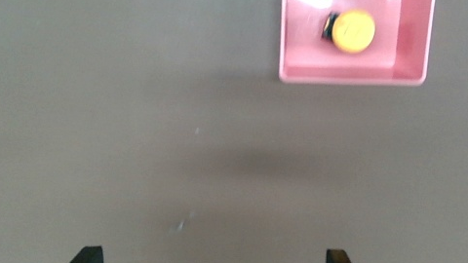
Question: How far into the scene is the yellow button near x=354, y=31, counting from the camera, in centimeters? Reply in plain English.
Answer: In this image, the depth of the yellow button near x=354, y=31 is roughly 34.9 centimeters.

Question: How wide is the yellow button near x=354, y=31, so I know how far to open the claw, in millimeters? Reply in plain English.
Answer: The breadth of the yellow button near x=354, y=31 is about 39 millimeters.

